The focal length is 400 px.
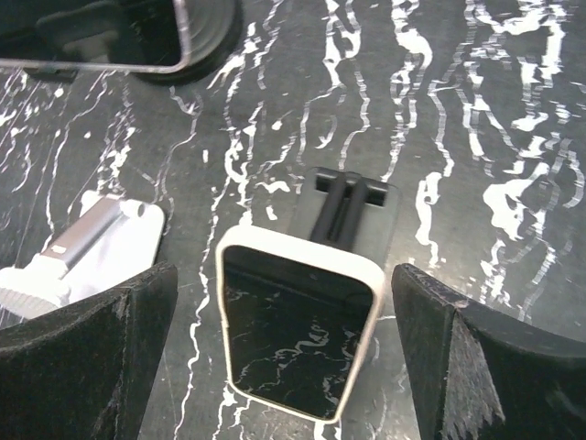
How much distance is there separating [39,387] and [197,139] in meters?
0.259

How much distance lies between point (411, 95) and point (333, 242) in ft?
0.465

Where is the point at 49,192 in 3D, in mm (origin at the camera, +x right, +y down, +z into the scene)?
(-195, -22, 321)

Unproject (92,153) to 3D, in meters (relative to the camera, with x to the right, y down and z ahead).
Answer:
(-0.161, -0.053, 0.322)

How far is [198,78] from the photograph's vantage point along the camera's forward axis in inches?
12.57

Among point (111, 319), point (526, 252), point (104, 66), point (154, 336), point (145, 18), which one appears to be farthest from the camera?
point (526, 252)

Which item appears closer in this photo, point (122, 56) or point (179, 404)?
point (122, 56)

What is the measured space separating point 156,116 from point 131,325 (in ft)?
0.809

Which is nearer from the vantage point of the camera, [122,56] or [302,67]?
[122,56]

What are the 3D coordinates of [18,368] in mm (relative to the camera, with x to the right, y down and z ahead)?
(-46, 25, 67)

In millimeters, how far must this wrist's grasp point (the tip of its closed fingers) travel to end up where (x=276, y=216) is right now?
145

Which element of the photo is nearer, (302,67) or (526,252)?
(526,252)

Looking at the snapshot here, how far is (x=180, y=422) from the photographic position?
27.6 centimetres

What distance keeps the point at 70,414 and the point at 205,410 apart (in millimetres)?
215

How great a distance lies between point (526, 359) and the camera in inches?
2.40

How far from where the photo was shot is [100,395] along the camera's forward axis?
0.093m

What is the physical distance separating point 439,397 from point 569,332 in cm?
21.3

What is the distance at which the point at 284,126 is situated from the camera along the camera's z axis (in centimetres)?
30.4

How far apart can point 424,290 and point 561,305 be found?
20.6 cm

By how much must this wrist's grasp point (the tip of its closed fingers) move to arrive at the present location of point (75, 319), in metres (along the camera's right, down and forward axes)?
(-0.045, 0.003, -0.060)

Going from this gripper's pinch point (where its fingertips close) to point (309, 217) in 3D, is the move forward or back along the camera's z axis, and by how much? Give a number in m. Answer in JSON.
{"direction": "forward", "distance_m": 0.136}

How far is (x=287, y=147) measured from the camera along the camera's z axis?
301 mm

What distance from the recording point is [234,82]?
12.45 inches

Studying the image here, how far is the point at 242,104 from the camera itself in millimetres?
312

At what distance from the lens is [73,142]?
326 millimetres

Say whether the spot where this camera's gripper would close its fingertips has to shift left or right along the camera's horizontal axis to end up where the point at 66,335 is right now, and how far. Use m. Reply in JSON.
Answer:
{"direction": "left", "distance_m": 0.042}

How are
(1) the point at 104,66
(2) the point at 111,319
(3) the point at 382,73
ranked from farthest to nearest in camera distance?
(3) the point at 382,73 > (1) the point at 104,66 > (2) the point at 111,319
